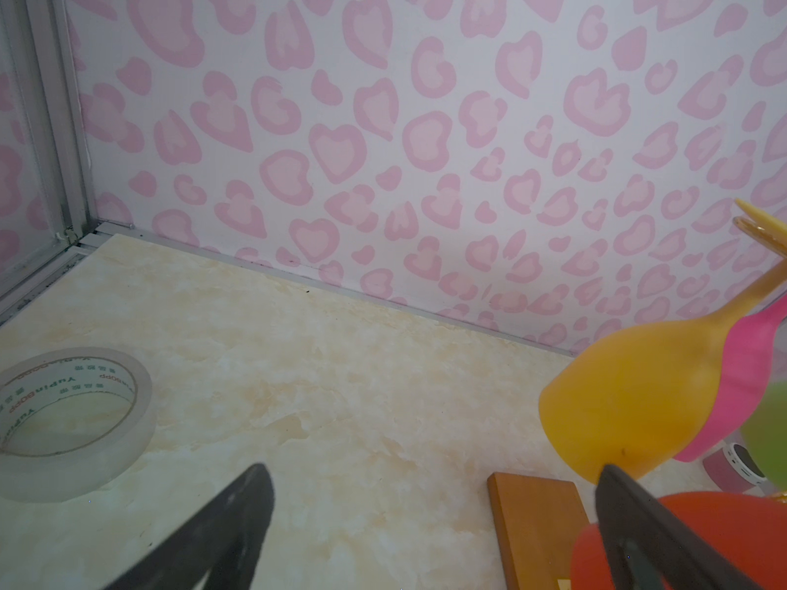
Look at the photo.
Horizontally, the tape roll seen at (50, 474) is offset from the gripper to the left.
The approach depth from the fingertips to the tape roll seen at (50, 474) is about 9.0 cm.
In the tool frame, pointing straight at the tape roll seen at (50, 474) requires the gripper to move down.
